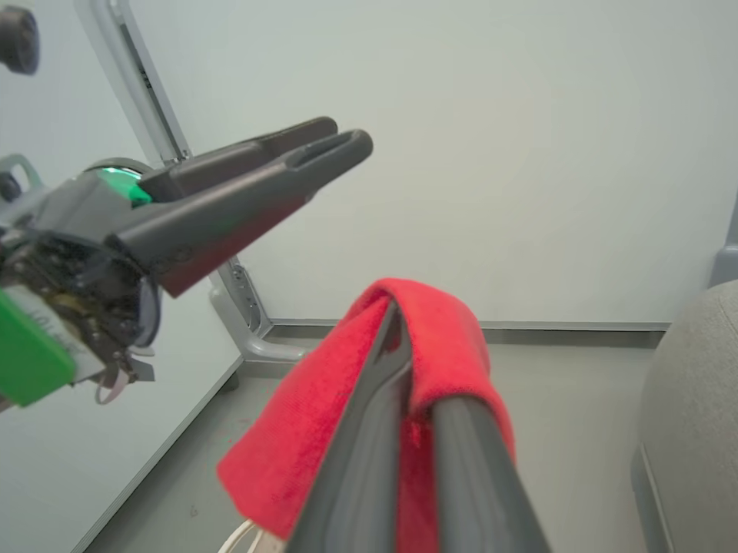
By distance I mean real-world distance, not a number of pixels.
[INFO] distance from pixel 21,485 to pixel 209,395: 0.319 metres
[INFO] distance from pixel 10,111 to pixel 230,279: 0.475 metres
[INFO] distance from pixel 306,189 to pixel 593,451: 0.633 metres
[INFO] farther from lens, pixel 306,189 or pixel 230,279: pixel 230,279
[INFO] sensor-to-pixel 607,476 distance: 0.512 metres
